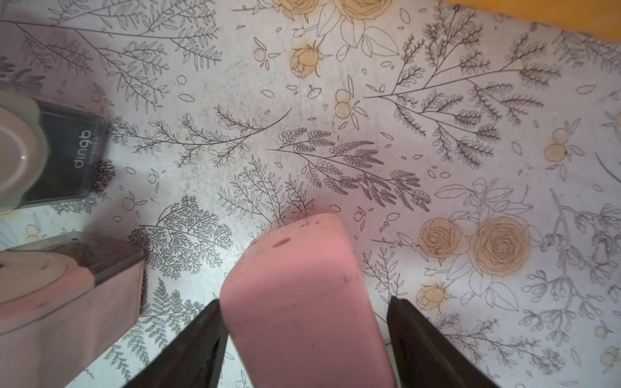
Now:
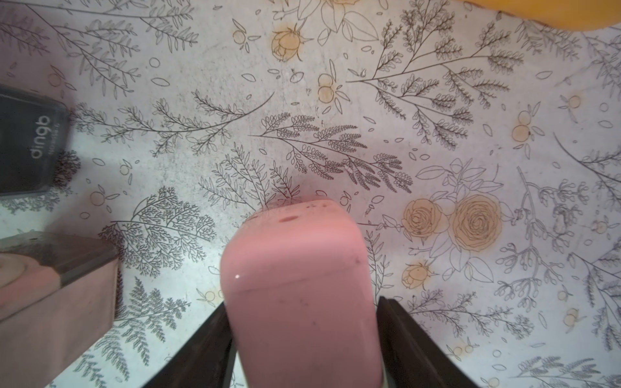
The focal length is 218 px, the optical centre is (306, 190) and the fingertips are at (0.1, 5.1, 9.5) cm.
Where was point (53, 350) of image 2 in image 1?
[86, 342]
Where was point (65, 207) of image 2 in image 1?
[101, 210]
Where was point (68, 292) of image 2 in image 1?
[101, 290]
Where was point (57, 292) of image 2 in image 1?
[91, 291]
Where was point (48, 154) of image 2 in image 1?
[88, 163]
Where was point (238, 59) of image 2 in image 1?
[258, 76]
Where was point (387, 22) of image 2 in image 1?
[409, 37]
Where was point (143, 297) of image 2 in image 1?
[164, 297]
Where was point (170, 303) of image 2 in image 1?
[188, 304]
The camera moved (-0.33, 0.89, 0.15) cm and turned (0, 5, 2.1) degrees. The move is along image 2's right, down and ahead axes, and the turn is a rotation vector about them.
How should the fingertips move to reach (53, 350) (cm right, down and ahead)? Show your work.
Match in image 1: (86, 342)
Lens distortion: small
Without the rotation = (86, 342) rotated by (0, -5, -2.1) degrees = (50, 366)
Disparity in y = 366 - 350 = 16 px
Pixels from centre = 366 - 190 = 176 px
Depth = (focal length * move down - pixels from centre * move ahead) / disparity = (218 * 0.89 - 176 * 0.15) / 16 = (194.02 - 26.4) / 16 = 167.62 / 16 = 10.5 cm
Right of the camera ≈ -12.2 cm
Down from the camera ≈ 7.2 cm
From the fingertips = (right, down, depth) - fingertips = (-12.2, 7.2, 10.5) - (0.1, 5.1, 9.5) = (-12.3, 2.1, 1.0) cm
Between the fingers? no
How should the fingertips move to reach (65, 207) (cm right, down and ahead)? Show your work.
Match in image 1: (101, 210)
Lens distortion: small
Without the rotation = (101, 210) rotated by (0, -5, -2.1) degrees = (63, 220)
Disparity in y = 220 - 207 = 13 px
Pixels from centre = 220 - 190 = 30 px
Depth = (focal length * move down - pixels from centre * move ahead) / disparity = (218 * 0.89 - 30 * 0.15) / 13 = (194.02 - 4.5) / 13 = 189.52 / 13 = 14.6 cm
Right of the camera = (x - centre x) * depth / focal length = (65 - 306) * 14.6 / 218 = -16.1 cm
Down from the camera = (y - centre y) * depth / focal length = (207 - 190) * 14.6 / 218 = 1.1 cm
From the fingertips = (right, down, depth) - fingertips = (-16.1, 1.1, 14.6) - (0.1, 5.1, 9.5) = (-16.2, -4.0, 5.1) cm
Between the fingers? no
